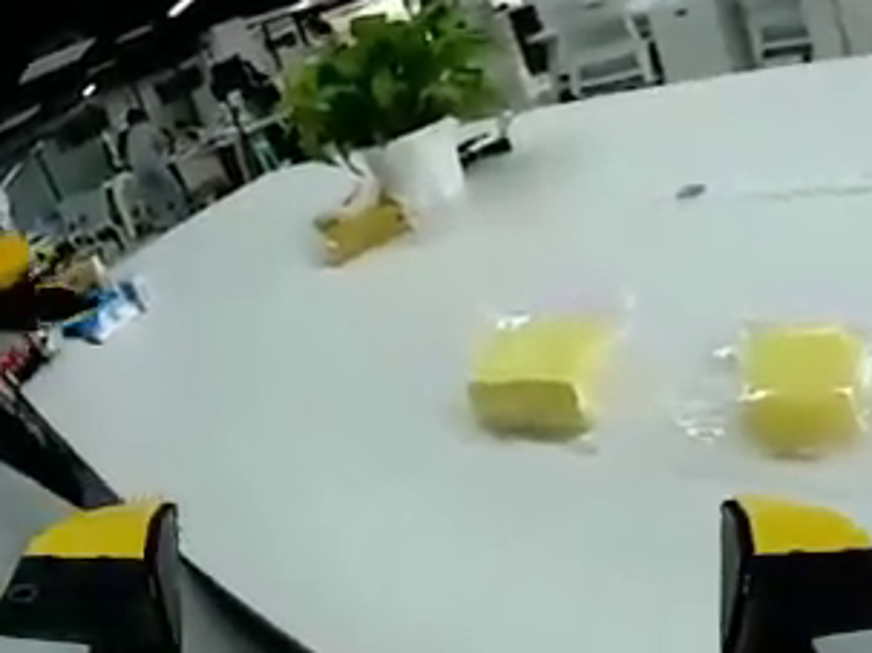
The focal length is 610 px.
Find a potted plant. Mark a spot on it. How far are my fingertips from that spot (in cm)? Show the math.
Where the fingertips would meet: pixel (498, 492), depth ~ 12.8 cm
Potted plant: pixel (381, 96), depth ~ 83.4 cm
Ahead = object depth - fingertip depth = 83.4 - 12.8 = 70.6 cm
Right of the fingertips ~ -10.5 cm
Down from the fingertips ~ -26.4 cm
Straight-line distance = sqrt(ahead**2 + right**2 + down**2) = sqrt(70.6**2 + (-10.5)**2 + (-26.4)**2) = 76.1 cm
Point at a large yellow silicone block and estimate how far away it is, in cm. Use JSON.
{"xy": [804, 369], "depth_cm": 29.9}
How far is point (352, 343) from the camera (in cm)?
63.8
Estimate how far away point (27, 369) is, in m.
1.051
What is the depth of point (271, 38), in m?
5.792
